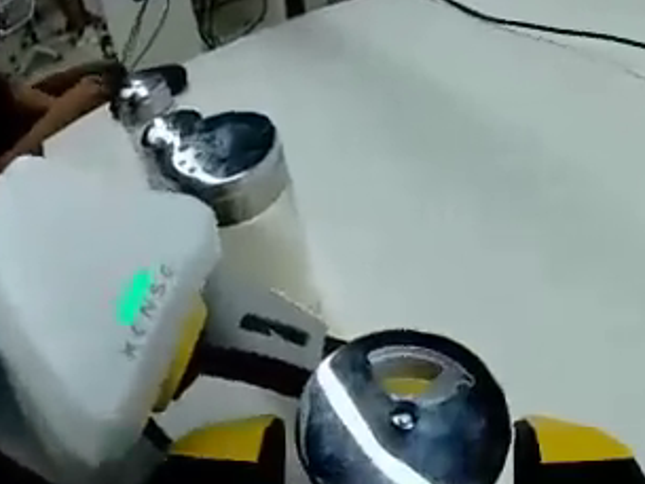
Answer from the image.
the shiny steel cap located at (400, 432) depth (from camera) ... 4.1in
3D dist the broad white table located at (616, 203) to the shiny steel cap located at (400, 432) ... 11.2in
the spot at pixel (199, 364) ↔ the spot at pixel (369, 121) distance ... 11.8in
the spot at pixel (417, 358) depth ... 4.6in
measured distance the spot at pixel (561, 15) to the spot at pixel (417, 358) ... 25.2in
the spot at pixel (284, 72) camera depth ... 18.7in
the broad white table located at (616, 203) observed depth ... 11.2in
